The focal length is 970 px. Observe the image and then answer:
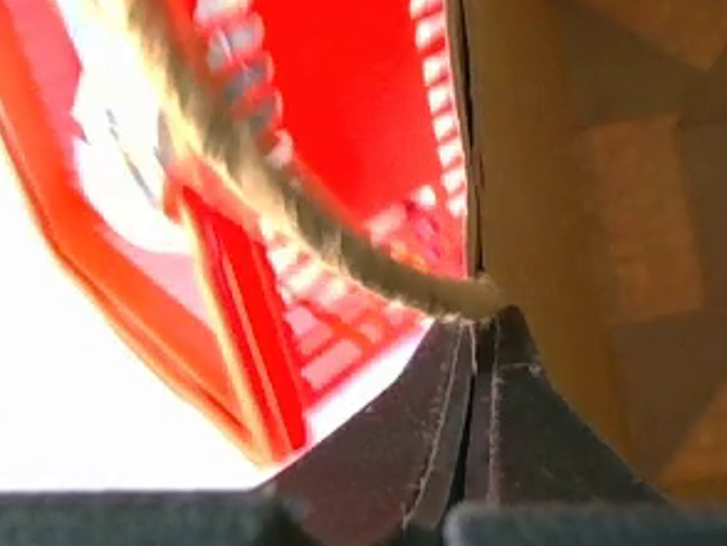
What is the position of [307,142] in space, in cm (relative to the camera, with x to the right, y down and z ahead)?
(-2.2, -5.6, 41.5)

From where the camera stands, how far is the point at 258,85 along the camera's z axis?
1.285ft

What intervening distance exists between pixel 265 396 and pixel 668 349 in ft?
0.598

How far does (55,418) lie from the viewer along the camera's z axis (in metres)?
0.759

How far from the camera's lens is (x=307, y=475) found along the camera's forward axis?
0.273 feet

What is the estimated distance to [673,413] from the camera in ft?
1.030

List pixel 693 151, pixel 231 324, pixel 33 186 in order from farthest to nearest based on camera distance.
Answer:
pixel 33 186, pixel 231 324, pixel 693 151

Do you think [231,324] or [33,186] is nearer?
[231,324]

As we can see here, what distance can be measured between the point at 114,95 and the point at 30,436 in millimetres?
302

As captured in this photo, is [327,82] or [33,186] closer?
[327,82]

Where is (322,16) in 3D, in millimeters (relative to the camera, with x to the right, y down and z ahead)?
(-16, -106, 399)

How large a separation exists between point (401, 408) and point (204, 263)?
30.4 cm

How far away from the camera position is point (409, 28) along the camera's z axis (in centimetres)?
42.7

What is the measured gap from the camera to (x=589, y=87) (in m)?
0.328

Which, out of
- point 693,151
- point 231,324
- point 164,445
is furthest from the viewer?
point 164,445

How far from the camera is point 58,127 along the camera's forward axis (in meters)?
0.635

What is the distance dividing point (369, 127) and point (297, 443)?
0.143 metres

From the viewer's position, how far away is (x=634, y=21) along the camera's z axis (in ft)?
1.058

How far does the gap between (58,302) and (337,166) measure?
0.365m

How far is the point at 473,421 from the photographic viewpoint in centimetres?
9.8

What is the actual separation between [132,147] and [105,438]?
0.299 metres

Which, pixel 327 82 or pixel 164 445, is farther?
pixel 164 445

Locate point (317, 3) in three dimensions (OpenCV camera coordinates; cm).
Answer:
(-1.8, -11.0, 39.5)
